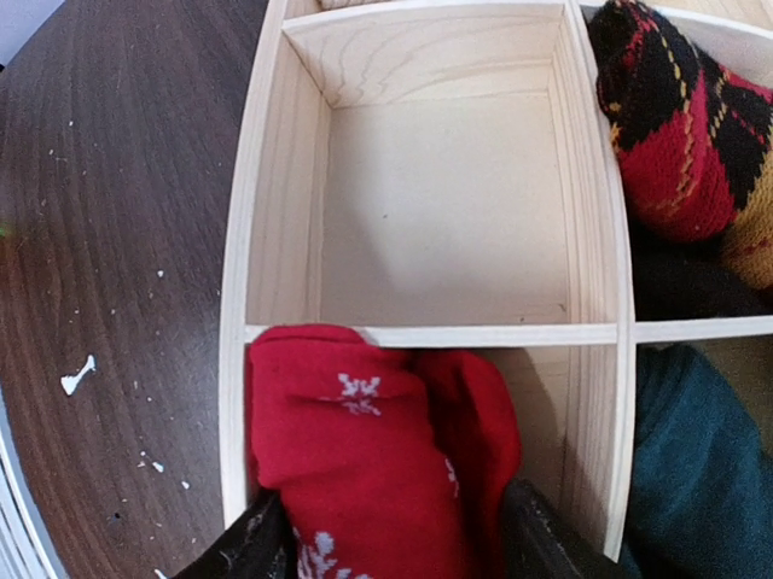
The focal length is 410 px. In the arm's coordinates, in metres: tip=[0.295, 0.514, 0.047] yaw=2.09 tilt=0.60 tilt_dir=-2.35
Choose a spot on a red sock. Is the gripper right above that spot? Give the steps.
Red sock: pixel (342, 433)
Going straight down, the gripper lands at: (398, 507)
Offset right in the picture ≈ -0.006 m
Offset up in the picture ≈ 0.023 m
Picture right, in the arm's axes = (cos(yaw), sin(yaw)) = (cos(2.09), sin(2.09)) = (-0.496, 0.868)
Picture up, in the arm's axes = (-sin(yaw), cos(yaw)) = (-0.868, -0.496)
Move = offset right × picture right + offset up × picture up = -0.006 × (-0.496, 0.868) + 0.023 × (-0.868, -0.496) = (-0.017, -0.017) m
Goal = tip + move = (0.295, 0.514) + (-0.017, -0.017) = (0.278, 0.497) m
Distance to move = √((-0.017)² + (-0.017)²) = 0.024 m
Lined up (within 0.02 m)? 0.024 ≥ 0.02, so no
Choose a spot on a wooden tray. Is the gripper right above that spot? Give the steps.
Wooden tray: pixel (428, 198)
Going straight down, the gripper lands at: (398, 507)
Offset right in the picture ≈ 0.007 m
Offset up in the picture ≈ 0.091 m
Picture right, in the arm's axes = (cos(yaw), sin(yaw)) = (cos(2.09), sin(2.09)) = (-0.496, 0.868)
Picture up, in the arm's axes = (-sin(yaw), cos(yaw)) = (-0.868, -0.496)
Move = offset right × picture right + offset up × picture up = 0.007 × (-0.496, 0.868) + 0.091 × (-0.868, -0.496) = (-0.082, -0.039) m
Goal = tip + move = (0.295, 0.514) + (-0.082, -0.039) = (0.213, 0.475) m
Distance to move = √((-0.082)² + (-0.039)²) = 0.091 m
Lined up (within 0.02 m)? 0.091 ≥ 0.02, so no
